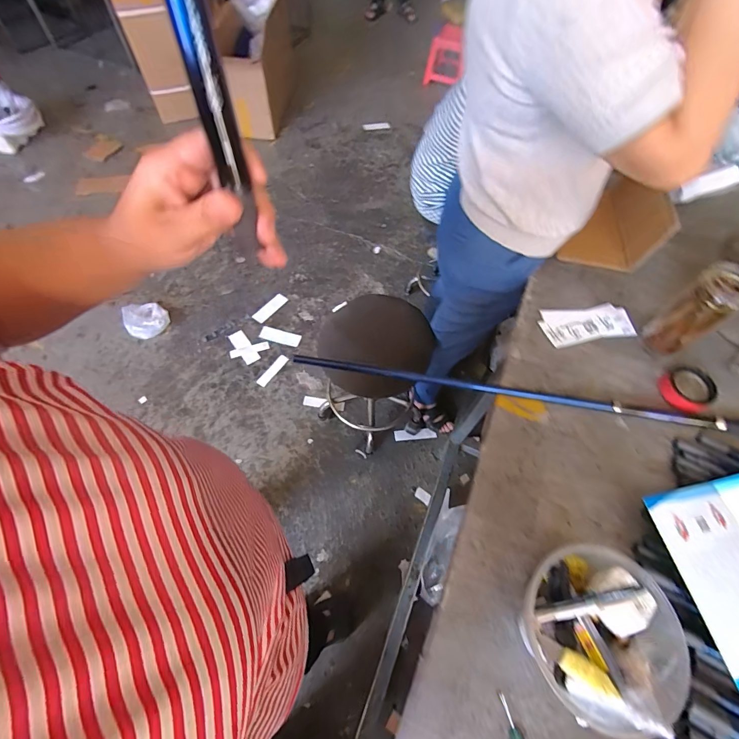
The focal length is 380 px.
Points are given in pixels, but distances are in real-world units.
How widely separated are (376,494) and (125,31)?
103.10 inches

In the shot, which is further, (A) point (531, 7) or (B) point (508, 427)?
(B) point (508, 427)

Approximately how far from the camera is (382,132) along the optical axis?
2458mm

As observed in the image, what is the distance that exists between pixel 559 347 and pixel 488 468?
0.903 ft

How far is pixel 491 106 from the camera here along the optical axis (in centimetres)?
56.5

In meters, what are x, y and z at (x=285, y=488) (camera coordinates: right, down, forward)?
(-0.295, 0.419, 1.331)

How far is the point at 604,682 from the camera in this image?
39.0cm

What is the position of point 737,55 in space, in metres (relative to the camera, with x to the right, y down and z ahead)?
(0.370, -0.316, 0.377)

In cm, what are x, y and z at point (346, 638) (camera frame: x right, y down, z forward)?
(-6.6, 79.4, 111.5)

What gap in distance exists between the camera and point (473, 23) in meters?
0.51

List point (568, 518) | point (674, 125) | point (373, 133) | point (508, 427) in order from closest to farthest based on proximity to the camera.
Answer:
point (674, 125), point (568, 518), point (508, 427), point (373, 133)

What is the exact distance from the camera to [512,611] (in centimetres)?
48.0

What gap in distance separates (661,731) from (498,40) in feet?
2.53

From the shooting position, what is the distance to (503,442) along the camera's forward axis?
1.981 feet

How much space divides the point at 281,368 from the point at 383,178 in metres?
1.37

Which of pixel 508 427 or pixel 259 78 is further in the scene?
pixel 259 78

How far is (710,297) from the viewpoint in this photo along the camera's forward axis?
59.6cm

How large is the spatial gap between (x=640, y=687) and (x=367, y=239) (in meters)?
1.94

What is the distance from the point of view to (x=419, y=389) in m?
1.31

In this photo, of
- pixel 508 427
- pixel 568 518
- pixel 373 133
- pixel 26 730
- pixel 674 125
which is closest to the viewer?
pixel 26 730

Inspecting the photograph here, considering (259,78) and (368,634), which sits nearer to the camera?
(368,634)

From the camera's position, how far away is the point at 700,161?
44.2 centimetres

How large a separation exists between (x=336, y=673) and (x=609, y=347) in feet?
3.71
